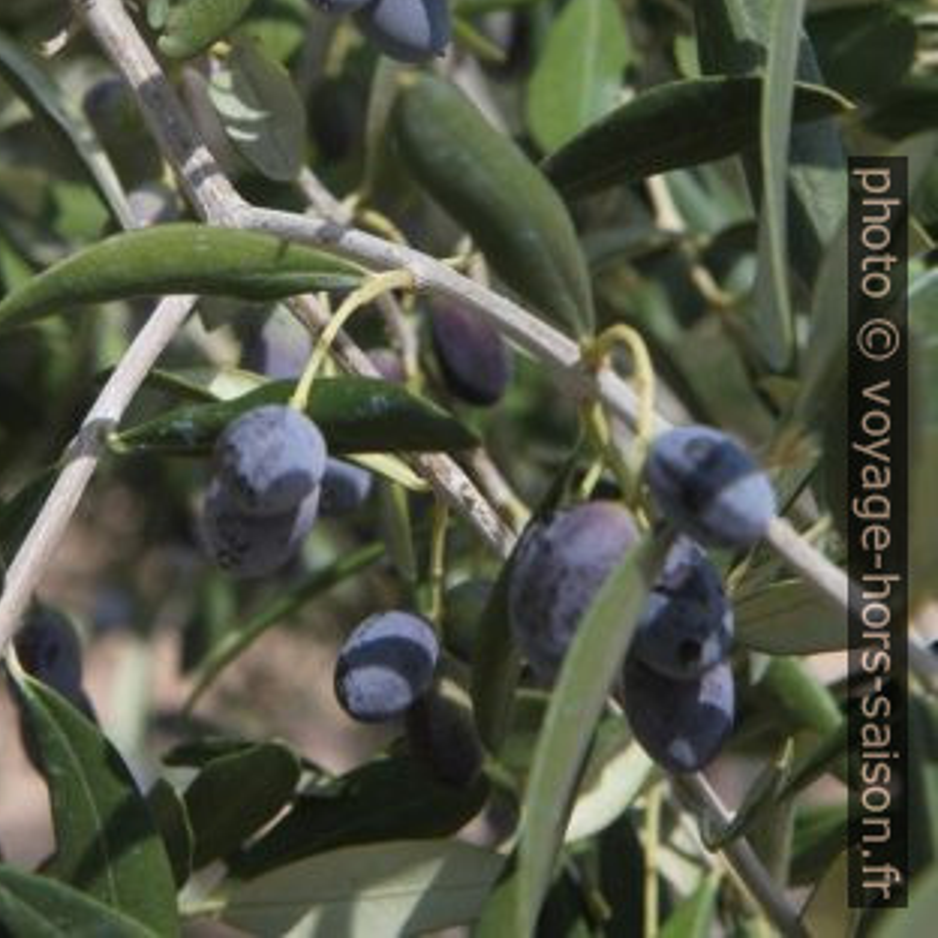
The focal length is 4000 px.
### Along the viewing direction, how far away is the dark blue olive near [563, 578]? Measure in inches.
18.0

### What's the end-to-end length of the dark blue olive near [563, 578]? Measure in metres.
0.020

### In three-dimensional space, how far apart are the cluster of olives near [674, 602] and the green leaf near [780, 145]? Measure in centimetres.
5.4

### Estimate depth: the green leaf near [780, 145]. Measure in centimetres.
45.3

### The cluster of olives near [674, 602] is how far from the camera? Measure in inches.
18.0

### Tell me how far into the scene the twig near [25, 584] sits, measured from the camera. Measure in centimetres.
48.4

